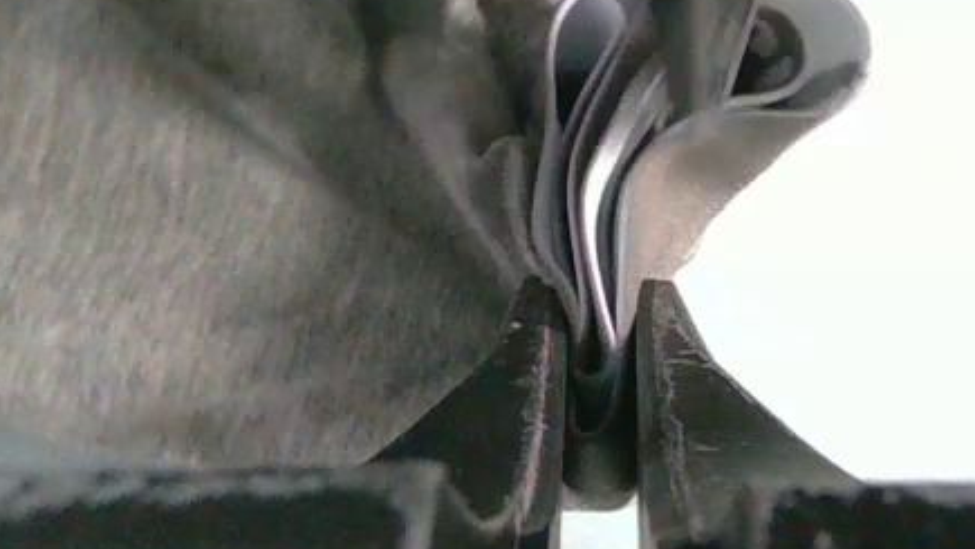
the grey underwear near (70, 160) side-to-side offset: Left by 0.081m
tool tip to the grey underwear near (70, 160) along axis: 0.013m
